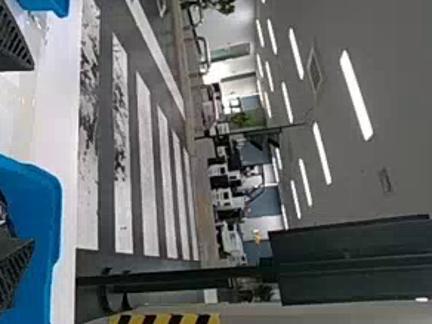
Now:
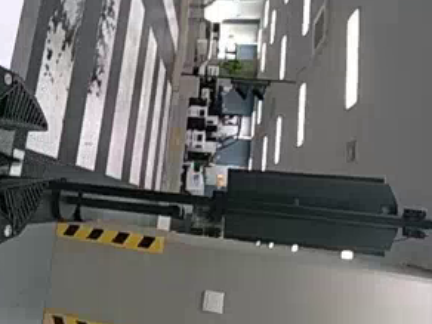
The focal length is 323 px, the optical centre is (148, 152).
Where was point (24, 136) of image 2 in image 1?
hidden
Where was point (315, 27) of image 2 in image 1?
[310, 70]
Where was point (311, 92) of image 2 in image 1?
[324, 129]
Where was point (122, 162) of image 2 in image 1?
[157, 238]
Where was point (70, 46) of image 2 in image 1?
[93, 143]
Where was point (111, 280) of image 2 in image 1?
out of view
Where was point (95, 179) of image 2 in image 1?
[136, 262]
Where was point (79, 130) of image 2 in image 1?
[112, 218]
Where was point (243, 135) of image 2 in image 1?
[268, 182]
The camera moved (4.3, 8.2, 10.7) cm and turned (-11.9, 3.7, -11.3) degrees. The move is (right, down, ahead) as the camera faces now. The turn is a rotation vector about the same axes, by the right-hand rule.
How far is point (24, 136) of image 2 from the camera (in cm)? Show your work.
Same point in image 1: hidden, so can't triangulate
Depth ≈ 186.3 cm
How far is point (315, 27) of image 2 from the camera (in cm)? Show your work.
Same point in image 1: (310, 70)
Lens distortion: small
With the camera's turn undone = (310, 70) rotated by (11.9, -3.7, 11.3) degrees = (314, 32)
Disparity in y = 32 - 27 = 5 px, too small to triangulate
Depth ≈ 580.2 cm
